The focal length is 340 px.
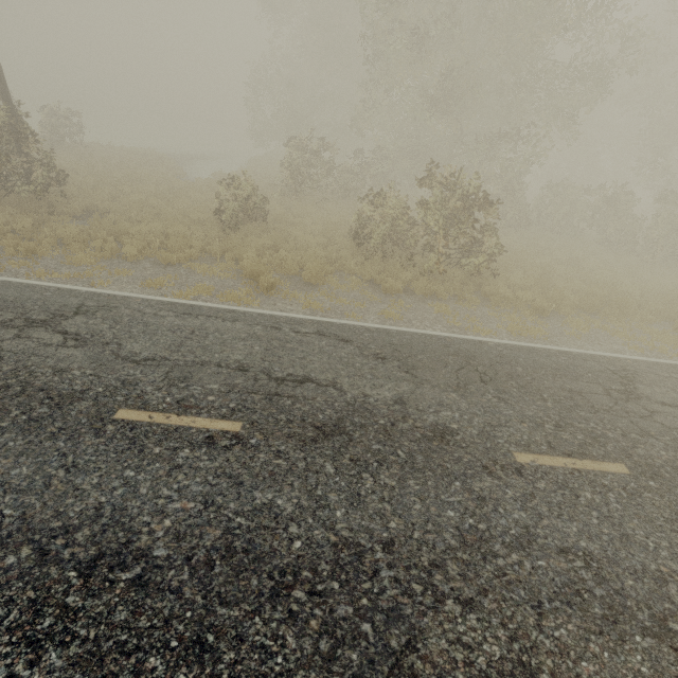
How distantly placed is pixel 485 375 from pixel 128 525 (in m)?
6.22

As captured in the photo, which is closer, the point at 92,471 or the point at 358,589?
the point at 358,589

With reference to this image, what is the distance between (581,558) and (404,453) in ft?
7.48

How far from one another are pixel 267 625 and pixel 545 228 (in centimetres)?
2181

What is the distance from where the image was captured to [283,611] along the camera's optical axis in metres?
3.20

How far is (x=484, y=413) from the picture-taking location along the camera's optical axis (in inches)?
229

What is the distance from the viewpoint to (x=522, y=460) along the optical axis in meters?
5.04

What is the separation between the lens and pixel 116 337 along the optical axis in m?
6.30

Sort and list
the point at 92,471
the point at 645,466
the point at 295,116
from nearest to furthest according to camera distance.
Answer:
the point at 92,471
the point at 645,466
the point at 295,116

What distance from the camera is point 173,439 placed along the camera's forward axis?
15.0ft

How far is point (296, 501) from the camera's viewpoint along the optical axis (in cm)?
407

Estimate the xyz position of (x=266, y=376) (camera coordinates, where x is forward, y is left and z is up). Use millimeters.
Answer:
(5895, 1262, -654)

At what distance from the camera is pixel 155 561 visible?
339cm

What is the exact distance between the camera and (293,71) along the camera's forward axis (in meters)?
33.1

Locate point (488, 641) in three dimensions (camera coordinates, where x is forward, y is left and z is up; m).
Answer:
(3.21, -1.42, -2.86)

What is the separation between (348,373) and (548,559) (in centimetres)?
378

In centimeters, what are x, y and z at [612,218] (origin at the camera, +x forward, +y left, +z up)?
(1755, -1417, 622)

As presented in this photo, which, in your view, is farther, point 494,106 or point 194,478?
point 494,106

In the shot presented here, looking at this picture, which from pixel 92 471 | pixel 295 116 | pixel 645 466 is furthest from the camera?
pixel 295 116

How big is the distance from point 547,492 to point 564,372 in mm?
3621

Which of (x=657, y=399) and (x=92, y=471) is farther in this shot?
(x=657, y=399)

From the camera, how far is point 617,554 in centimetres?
404
